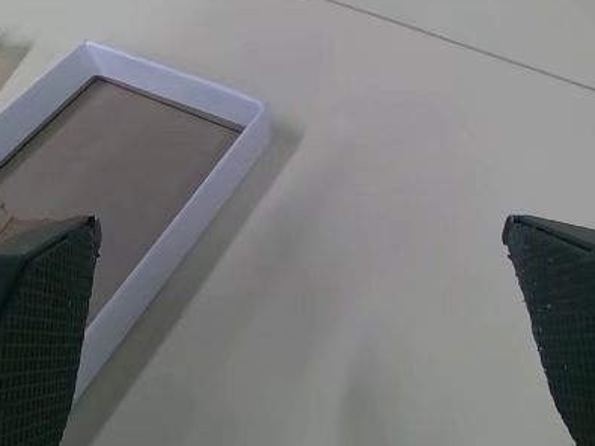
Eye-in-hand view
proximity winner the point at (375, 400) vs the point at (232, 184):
the point at (375, 400)
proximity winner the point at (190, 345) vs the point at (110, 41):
the point at (190, 345)
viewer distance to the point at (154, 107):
23 centimeters
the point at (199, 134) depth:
22 centimeters
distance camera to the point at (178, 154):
22 centimeters
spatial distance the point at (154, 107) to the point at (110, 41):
5 centimeters
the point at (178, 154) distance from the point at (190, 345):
8 centimeters
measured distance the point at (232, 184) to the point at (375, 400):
8 centimeters
